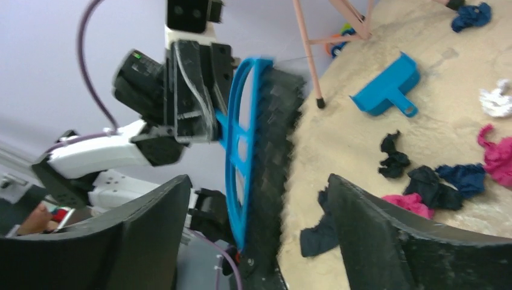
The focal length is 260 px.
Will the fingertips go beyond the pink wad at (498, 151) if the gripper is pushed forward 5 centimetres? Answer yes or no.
No.

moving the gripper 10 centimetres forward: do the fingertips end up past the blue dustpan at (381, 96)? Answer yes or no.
No.

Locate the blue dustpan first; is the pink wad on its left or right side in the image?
Right.

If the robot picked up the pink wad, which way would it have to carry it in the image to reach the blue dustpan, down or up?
Up.

